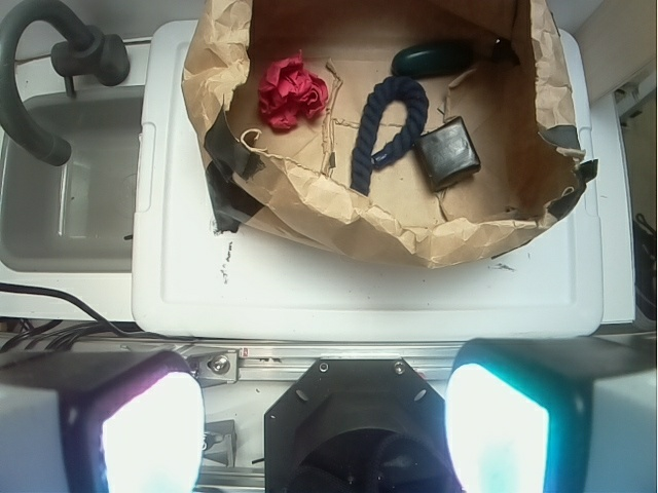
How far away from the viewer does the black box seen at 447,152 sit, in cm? 28.0 centimetres
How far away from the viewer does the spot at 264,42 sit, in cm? 29.0 centimetres
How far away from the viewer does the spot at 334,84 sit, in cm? 30.1 centimetres
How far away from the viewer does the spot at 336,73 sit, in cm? 30.2 centimetres
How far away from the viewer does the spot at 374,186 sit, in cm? 30.2 centimetres
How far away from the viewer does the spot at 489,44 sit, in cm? 28.4 centimetres
